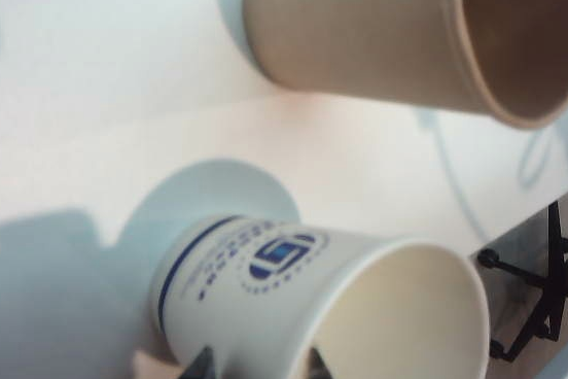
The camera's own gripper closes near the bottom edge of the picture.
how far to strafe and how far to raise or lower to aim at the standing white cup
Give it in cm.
1.2 right and 1.1 up
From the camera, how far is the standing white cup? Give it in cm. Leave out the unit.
9.3
